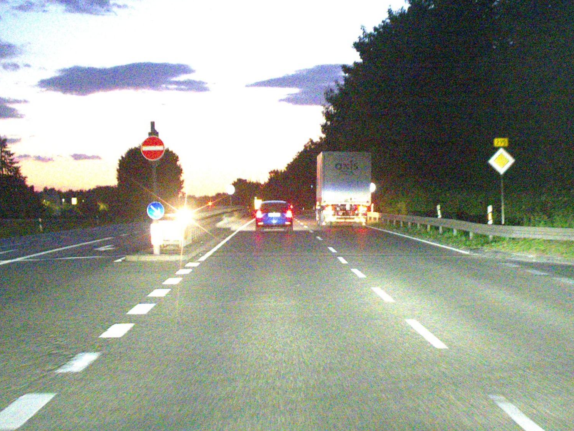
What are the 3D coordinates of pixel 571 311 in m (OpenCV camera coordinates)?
(4.18, 1.40, 19.39)

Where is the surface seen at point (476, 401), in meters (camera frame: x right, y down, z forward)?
(1.53, 1.48, 10.61)

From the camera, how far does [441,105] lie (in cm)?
5942

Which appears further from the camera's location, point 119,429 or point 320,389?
point 320,389

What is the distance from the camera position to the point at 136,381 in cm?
1189

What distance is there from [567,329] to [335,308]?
14.1 ft

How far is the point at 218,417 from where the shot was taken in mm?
9897

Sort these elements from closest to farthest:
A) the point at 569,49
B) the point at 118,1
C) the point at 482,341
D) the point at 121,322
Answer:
the point at 482,341
the point at 121,322
the point at 118,1
the point at 569,49

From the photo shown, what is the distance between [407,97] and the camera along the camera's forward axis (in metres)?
56.6

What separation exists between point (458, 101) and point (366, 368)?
140 feet

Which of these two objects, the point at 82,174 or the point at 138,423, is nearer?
the point at 138,423

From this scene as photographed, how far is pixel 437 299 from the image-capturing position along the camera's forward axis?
2168cm

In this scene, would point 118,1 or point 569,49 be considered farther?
point 569,49

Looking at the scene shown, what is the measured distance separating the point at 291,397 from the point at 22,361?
3.80 meters

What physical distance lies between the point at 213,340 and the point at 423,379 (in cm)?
396

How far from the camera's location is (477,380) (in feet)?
39.0

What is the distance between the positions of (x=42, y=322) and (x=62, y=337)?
6.20 ft

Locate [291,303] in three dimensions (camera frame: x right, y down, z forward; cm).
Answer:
(6, 137, 2060)

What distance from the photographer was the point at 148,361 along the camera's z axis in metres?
13.3

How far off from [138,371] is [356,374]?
208cm

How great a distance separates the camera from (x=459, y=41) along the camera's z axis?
183 feet

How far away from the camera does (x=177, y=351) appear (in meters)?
14.1

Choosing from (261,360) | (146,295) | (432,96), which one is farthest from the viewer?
(432,96)
